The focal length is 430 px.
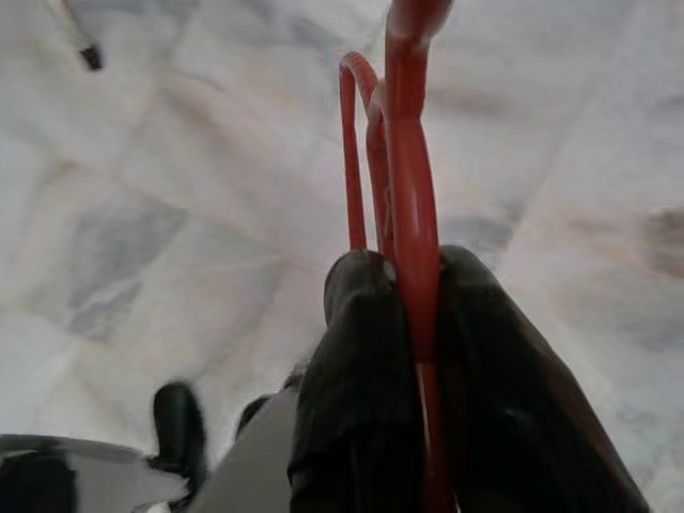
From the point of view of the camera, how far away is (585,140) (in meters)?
0.653

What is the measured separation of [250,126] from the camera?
2.215ft

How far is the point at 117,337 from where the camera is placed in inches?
26.29

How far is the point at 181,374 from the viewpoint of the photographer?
0.655 metres

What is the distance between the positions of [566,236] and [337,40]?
1.525ft

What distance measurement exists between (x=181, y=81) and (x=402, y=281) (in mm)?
727

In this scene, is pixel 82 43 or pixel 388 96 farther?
pixel 82 43

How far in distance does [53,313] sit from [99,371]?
0.394 feet

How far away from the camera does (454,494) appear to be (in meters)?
0.065

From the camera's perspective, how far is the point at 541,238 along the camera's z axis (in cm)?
64.5

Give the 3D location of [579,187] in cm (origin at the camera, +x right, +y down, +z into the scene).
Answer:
(35.4, -9.2, 64.9)

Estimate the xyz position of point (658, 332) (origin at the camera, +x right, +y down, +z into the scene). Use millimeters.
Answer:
(460, 124, 631)

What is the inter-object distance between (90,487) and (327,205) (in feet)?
1.448

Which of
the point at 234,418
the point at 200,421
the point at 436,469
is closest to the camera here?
the point at 436,469

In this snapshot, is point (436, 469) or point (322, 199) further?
point (322, 199)

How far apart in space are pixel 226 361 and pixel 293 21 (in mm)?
542

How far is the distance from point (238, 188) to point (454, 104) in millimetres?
357

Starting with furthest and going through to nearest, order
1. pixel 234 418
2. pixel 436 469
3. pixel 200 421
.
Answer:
pixel 234 418 > pixel 200 421 > pixel 436 469

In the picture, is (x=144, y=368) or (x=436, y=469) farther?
(x=144, y=368)

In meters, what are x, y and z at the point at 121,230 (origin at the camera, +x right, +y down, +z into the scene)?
(-0.355, -0.029, 0.680)

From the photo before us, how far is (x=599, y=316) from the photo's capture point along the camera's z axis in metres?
0.635

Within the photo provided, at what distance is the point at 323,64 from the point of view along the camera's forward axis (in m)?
0.676

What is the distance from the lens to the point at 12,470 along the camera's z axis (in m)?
0.330
